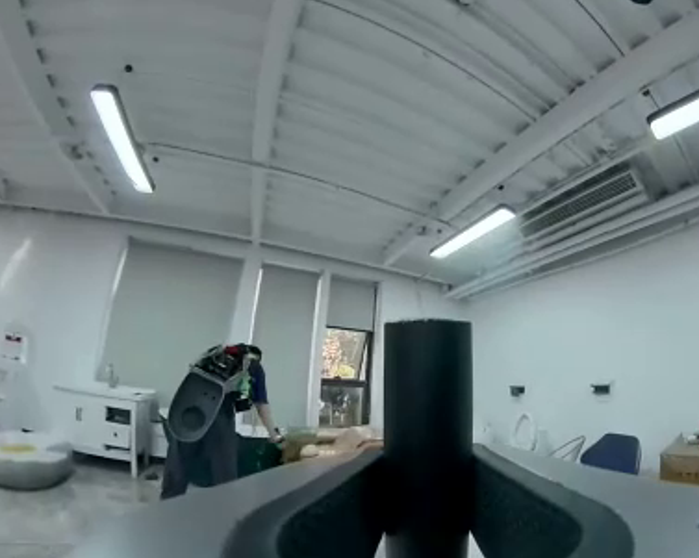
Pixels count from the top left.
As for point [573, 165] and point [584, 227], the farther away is point [584, 227].
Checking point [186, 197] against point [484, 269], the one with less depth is point [186, 197].
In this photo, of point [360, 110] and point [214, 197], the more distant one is point [214, 197].
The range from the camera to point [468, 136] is 1.84 m.
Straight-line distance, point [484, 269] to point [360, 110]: 2.81 m.
